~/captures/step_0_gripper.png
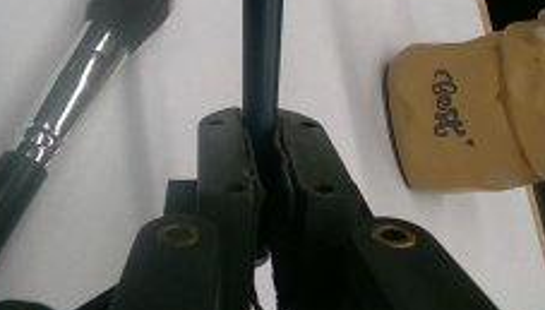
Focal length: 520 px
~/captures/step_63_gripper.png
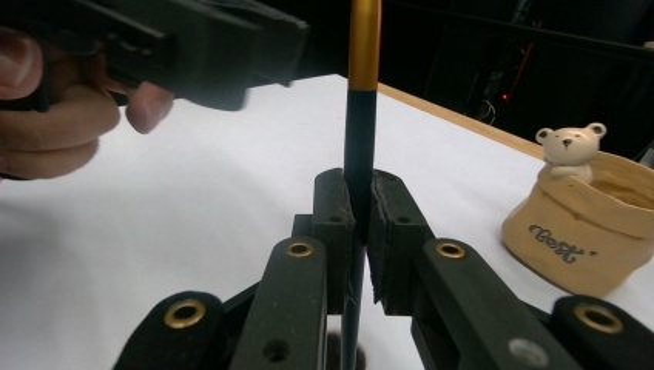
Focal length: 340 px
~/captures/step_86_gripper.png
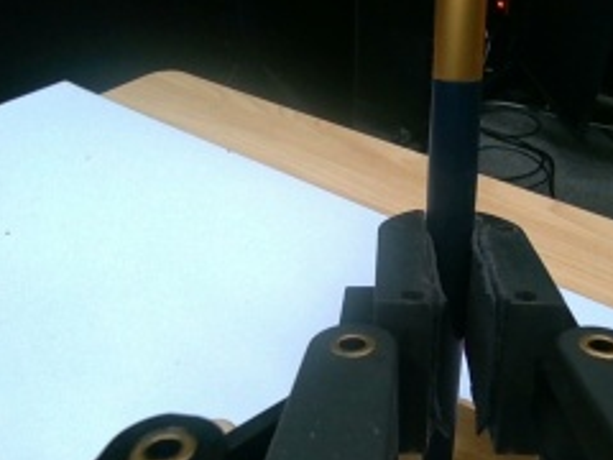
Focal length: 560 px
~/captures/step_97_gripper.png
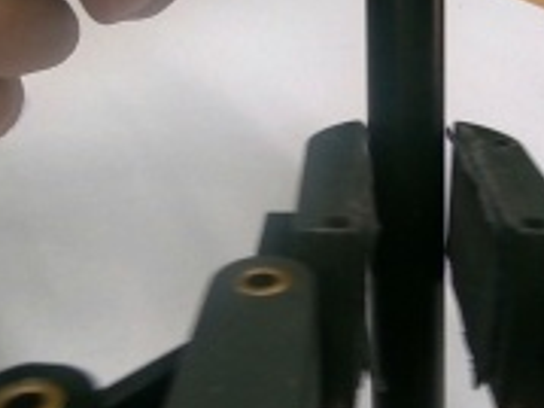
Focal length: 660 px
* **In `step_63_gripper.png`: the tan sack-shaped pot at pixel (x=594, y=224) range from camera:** 19.8 cm
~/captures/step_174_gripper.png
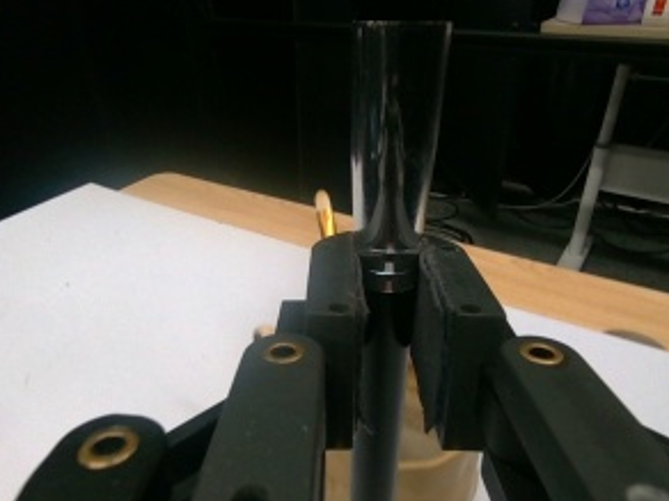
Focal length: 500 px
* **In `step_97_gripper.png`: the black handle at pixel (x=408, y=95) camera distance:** 8.6 cm
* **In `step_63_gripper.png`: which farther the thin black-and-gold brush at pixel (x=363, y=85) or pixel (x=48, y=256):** pixel (x=48, y=256)
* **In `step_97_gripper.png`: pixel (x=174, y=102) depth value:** 34.4 cm
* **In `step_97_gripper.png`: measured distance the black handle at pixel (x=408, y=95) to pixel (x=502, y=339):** 3.3 cm
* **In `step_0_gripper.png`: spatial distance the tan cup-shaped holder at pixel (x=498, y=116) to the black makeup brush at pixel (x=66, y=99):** 18.7 cm
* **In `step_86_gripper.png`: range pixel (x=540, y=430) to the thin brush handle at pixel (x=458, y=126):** 4.8 cm
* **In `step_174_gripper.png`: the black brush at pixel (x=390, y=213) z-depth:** 9.1 cm
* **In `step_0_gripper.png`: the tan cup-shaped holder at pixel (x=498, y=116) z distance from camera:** 24.0 cm
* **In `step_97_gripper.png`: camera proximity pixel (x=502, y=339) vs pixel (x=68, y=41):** pixel (x=502, y=339)
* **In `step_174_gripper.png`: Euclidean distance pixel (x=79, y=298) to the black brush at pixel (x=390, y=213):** 35.0 cm
